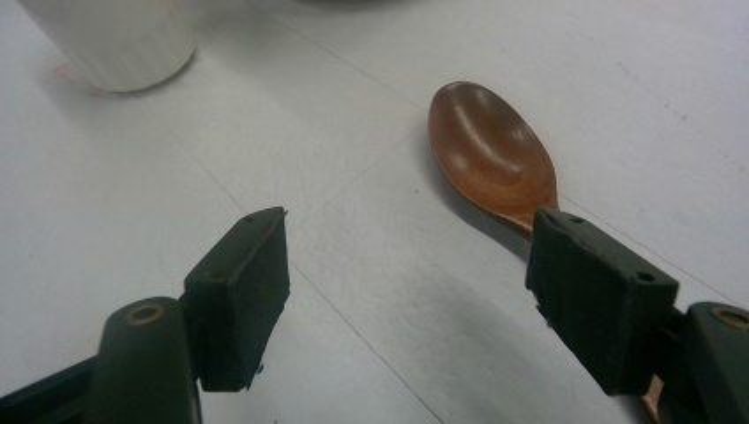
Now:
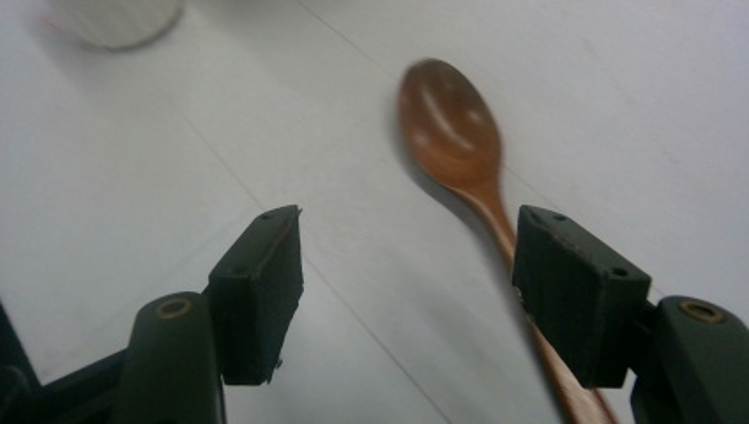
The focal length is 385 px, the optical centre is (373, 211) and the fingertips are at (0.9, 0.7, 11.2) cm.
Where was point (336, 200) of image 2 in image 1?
[363, 235]
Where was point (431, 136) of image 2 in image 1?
[471, 160]
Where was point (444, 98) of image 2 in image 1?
[481, 120]
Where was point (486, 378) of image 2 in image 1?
out of view
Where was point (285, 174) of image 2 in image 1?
[302, 208]
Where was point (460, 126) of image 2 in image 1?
[502, 149]
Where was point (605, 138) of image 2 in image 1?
[664, 157]
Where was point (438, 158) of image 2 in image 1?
[481, 183]
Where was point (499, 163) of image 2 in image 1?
[550, 186]
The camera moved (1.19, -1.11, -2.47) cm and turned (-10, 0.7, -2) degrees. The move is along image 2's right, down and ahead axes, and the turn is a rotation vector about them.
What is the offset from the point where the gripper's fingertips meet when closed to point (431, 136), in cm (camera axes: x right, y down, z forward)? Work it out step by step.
In image 1: (471, 160)
Lens distortion: small
With the camera's turn undone = (471, 160) rotated by (10, -0.7, 2) degrees = (473, 93)
Parallax in y = 93 - 136 = -43 px
Pixels from centre = 93 - 211 = -118 px
Depth = (focal length * move down - pixels from centre * move ahead) / parallax = (385 * (-1.11) - (-118) * (-2.47)) / (-43) = (-427.35 - 291.46) / (-43) = -718.81 / (-43) = 16.7 cm
Right of the camera = (x - centre x) * depth / focal length = (431 - 373) * 16.7 / 385 = 2.5 cm
Down from the camera = (y - centre y) * depth / focal length = (136 - 211) * 16.7 / 385 = -3.3 cm
Offset = (right, down, depth) - fingertips = (2.5, -3.3, 16.7) - (0.9, 0.7, 11.2) = (1.6, -4.0, 5.5) cm
Between the fingers? no
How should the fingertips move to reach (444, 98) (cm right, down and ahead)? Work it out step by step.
In image 1: (481, 120)
Lens distortion: small
With the camera's turn undone = (481, 120) rotated by (10, -0.7, 2) degrees = (487, 50)
Parallax in y = 50 - 98 = -48 px
Pixels from centre = 50 - 211 = -161 px
Depth = (focal length * move down - pixels from centre * move ahead) / parallax = (385 * (-1.11) - (-161) * (-2.47)) / (-48) = (-427.35 - 397.67) / (-48) = -825.02 / (-48) = 17.2 cm
Right of the camera = (x - centre x) * depth / focal length = (444 - 373) * 17.2 / 385 = 3.2 cm
Down from the camera = (y - centre y) * depth / focal length = (98 - 211) * 17.2 / 385 = -5.0 cm
Offset = (right, down, depth) - fingertips = (3.2, -5.0, 17.2) - (0.9, 0.7, 11.2) = (2.3, -5.7, 6.0) cm
Between the fingers? no
